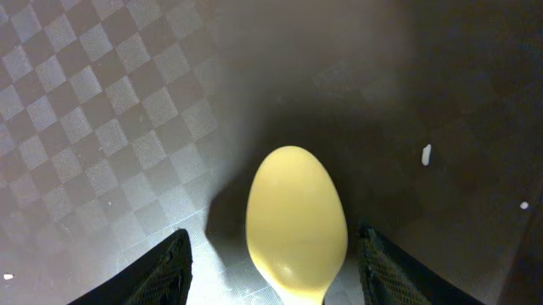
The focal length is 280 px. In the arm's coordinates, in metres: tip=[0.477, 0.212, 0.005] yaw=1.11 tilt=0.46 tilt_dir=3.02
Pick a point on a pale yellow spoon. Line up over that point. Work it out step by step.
Pale yellow spoon: pixel (297, 225)
Going straight down, the gripper lands at: (268, 252)
Offset right in the picture ≈ 0.009 m
Offset up in the picture ≈ 0.010 m
Picture right, in the arm's axes = (cos(yaw), sin(yaw)) = (cos(1.11), sin(1.11)) = (0.445, 0.896)
Picture up, in the arm's axes = (-sin(yaw), cos(yaw)) = (-0.896, 0.445)
Move = offset right * picture right + offset up * picture up = 0.009 * (0.445, 0.896) + 0.010 * (-0.896, 0.445) = (-0.005, 0.013) m
New position = tip + move = (0.477, 0.212) + (-0.005, 0.013) = (0.472, 0.225) m
Distance to move = sqrt((-0.005)^2 + 0.013^2) = 0.014 m
Lined up before the move (within 0.02 m)? 0.014 < 0.02, so yes
